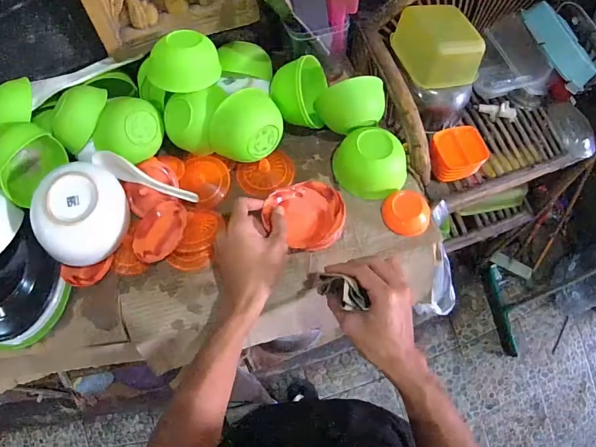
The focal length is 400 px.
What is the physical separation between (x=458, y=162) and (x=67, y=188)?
573 millimetres

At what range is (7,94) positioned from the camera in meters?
0.47

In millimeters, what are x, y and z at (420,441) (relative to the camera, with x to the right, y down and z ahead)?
(152, 260, 417)

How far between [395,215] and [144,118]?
1.221 feet

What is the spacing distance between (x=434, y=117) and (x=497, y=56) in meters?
0.20

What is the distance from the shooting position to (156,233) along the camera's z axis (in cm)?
52.4

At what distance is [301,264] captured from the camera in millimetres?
530

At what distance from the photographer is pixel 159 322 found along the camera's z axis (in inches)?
19.72

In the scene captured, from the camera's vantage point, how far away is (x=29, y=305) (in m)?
0.48

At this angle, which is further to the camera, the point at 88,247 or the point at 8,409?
the point at 8,409

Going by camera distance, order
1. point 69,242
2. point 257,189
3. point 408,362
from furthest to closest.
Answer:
1. point 257,189
2. point 69,242
3. point 408,362

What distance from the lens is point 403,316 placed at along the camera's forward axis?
0.43m

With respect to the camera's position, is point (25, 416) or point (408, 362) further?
point (25, 416)

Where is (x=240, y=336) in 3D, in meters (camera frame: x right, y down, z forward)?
(-0.063, 0.125, 0.430)

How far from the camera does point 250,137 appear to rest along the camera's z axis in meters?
0.52

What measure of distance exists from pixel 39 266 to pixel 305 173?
0.42 m

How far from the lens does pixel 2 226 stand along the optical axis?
466 millimetres

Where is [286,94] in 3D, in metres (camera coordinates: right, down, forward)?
(-0.015, -0.185, 0.557)

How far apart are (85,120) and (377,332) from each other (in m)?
0.48

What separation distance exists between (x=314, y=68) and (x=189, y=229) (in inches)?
11.85

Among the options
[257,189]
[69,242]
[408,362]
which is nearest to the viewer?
[408,362]

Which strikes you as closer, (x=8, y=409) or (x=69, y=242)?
(x=69, y=242)

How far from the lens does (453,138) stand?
62.0 centimetres
